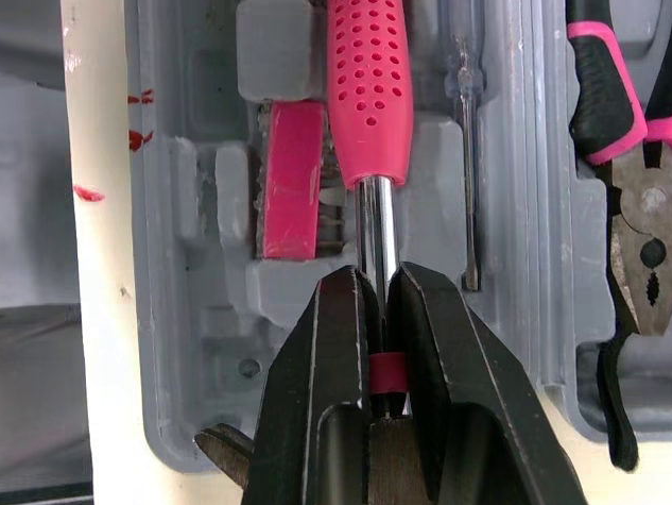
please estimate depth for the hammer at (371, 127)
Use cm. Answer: 10.1 centimeters
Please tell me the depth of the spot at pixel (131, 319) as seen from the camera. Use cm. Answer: 13.8 centimeters
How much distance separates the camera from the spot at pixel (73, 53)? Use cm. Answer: 13.7 centimeters
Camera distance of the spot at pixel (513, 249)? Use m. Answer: 0.127 meters
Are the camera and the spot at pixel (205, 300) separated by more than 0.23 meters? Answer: no
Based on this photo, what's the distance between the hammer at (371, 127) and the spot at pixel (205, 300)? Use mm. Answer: 74 millimeters
